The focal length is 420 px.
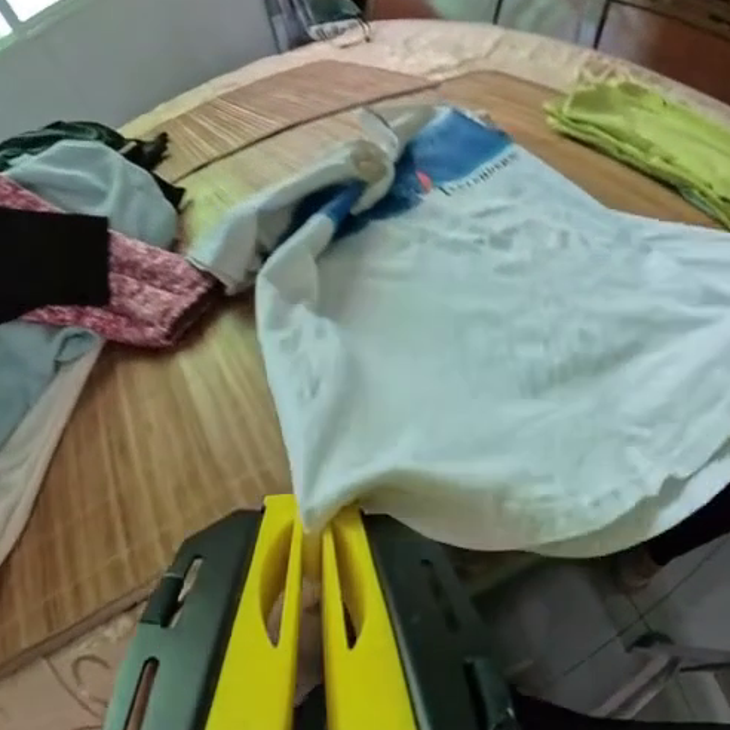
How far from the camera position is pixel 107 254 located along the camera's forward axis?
522 mm

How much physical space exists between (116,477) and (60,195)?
511 millimetres

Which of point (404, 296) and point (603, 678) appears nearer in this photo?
point (404, 296)

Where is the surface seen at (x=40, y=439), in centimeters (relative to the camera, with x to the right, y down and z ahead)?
(-39.4, 6.4, 41.1)

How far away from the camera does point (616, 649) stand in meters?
0.67

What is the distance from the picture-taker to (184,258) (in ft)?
1.75

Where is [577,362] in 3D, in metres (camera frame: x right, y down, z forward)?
(0.185, -0.012, 0.350)

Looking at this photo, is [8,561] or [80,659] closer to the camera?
[80,659]

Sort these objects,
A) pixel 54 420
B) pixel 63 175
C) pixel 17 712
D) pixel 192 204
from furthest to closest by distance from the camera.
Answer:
pixel 192 204
pixel 63 175
pixel 54 420
pixel 17 712

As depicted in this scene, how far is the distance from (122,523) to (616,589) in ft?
3.17

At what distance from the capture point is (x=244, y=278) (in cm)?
50.2

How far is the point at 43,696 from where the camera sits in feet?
0.78

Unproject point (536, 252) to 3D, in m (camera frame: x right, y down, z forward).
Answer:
(0.190, -0.133, 0.459)

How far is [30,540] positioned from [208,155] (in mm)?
861

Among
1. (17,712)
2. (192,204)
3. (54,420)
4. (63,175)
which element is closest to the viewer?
(17,712)

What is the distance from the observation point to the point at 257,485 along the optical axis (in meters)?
0.33

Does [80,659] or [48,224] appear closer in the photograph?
[80,659]

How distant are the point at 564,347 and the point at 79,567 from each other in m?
0.49

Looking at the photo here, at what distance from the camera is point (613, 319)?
14.69 inches

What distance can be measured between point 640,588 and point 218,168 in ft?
4.09

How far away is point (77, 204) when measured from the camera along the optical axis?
57.6 cm

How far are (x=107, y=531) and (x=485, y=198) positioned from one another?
1.995 feet

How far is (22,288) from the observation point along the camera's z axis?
44.3 cm
